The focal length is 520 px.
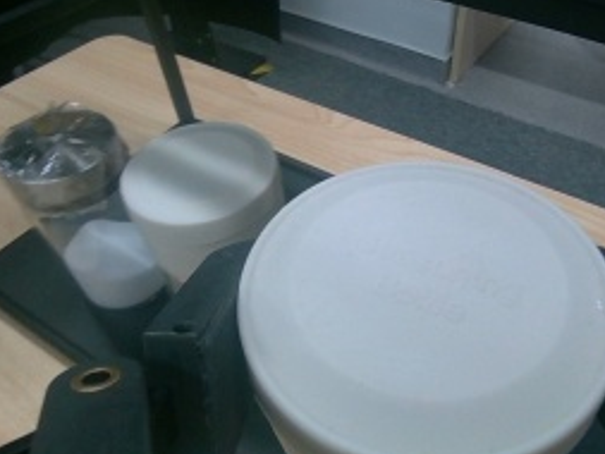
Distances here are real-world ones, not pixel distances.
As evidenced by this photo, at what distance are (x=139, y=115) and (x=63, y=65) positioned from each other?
5.71 inches

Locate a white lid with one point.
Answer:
[431, 314]

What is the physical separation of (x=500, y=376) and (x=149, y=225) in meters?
0.147

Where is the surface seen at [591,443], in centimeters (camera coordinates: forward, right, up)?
(24.6, 14.8, -11.1)

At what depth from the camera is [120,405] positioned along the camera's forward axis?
63 mm

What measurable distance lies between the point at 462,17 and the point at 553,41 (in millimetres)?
598

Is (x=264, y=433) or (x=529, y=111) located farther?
(x=529, y=111)

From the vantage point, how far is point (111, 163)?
26.6cm

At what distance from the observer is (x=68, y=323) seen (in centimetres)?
32.4

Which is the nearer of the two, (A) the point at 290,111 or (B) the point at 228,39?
(A) the point at 290,111

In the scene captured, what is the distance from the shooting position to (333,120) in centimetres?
47.2

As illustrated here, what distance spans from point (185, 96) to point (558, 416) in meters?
0.390

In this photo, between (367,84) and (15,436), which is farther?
(367,84)

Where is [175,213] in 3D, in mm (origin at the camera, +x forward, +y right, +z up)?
(183, -42, 4)

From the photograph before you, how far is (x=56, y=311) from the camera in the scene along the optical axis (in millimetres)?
332

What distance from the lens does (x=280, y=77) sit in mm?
1765

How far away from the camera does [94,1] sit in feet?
1.004

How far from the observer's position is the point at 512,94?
1.618 metres
